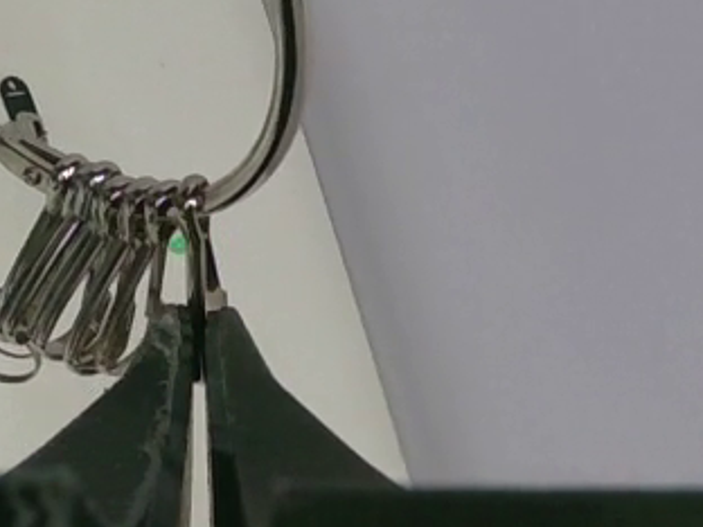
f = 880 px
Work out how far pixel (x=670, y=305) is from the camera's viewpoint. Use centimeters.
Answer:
69.7 centimeters or so.
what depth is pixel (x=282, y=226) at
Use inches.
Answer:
Depth: 29.1 inches.
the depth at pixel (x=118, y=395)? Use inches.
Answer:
3.9 inches or so.
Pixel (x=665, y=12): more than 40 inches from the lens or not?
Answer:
nope
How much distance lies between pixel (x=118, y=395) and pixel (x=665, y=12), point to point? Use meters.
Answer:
They're about 0.672 meters apart.
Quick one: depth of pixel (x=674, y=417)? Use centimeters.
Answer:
Close to 70.0 centimeters.
